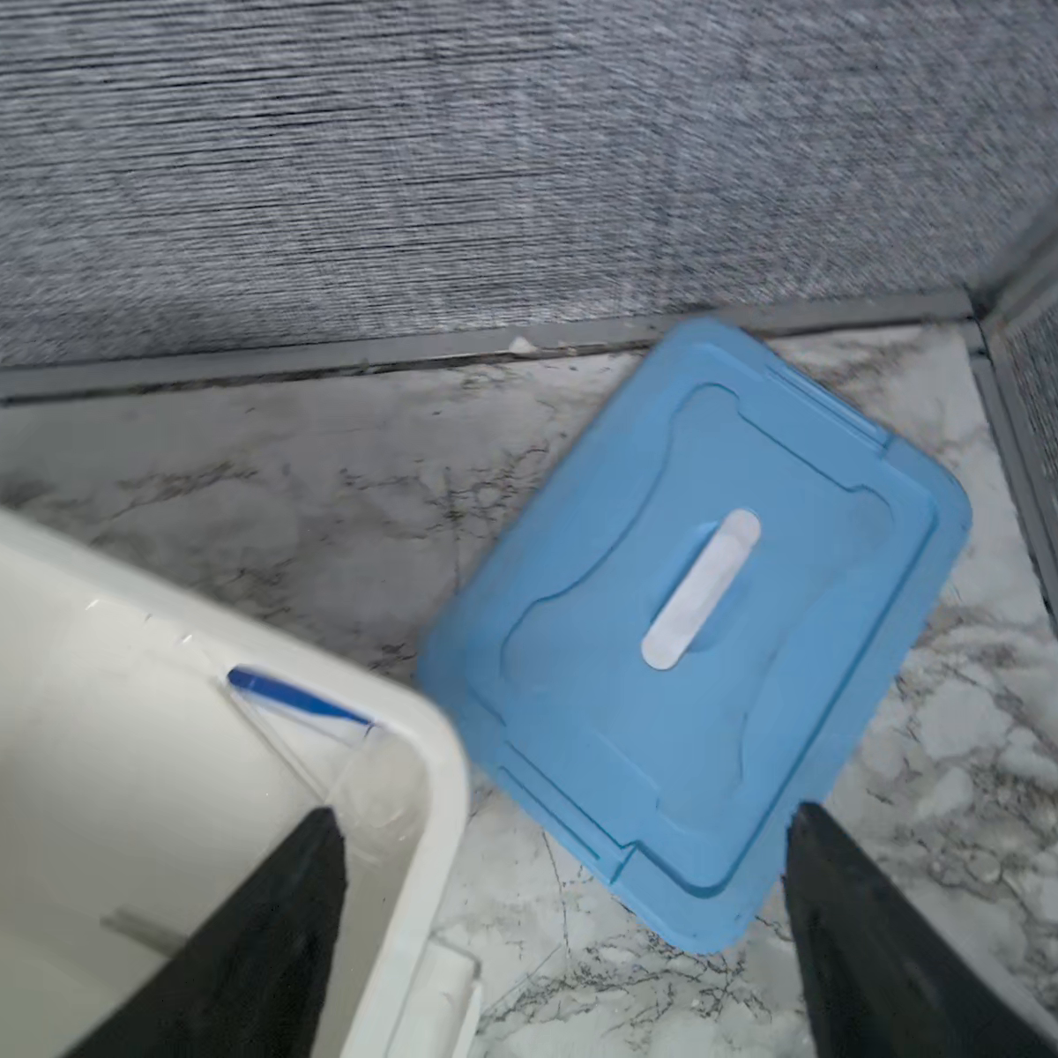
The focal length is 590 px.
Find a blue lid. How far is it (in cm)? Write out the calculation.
Location: (670, 644)
Edge pixels: (551, 832), (843, 404)
Apparent size = sqrt((843 - 551)^2 + (832 - 404)^2) = 518 px
Physical size ≈ 32.8 cm
Distance = focal length * physical size / apparent size = 590 * 32.8 / 518 = 37.4 cm
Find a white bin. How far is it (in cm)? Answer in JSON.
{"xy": [6, 769], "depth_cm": 36.0}
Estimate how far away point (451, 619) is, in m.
0.377
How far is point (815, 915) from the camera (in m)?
0.084
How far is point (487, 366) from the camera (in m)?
0.448
